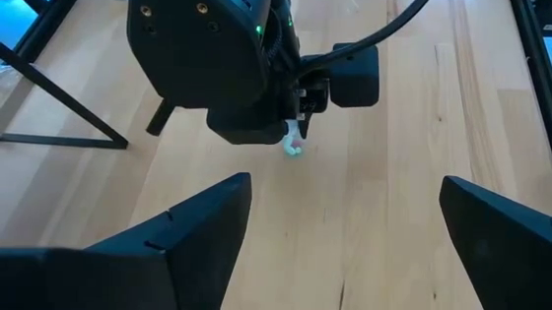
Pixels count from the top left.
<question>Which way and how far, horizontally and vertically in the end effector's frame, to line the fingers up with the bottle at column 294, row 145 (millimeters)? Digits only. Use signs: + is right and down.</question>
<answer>(-40, 86)</answer>
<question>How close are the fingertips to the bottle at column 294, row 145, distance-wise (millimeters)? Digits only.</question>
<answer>277</answer>
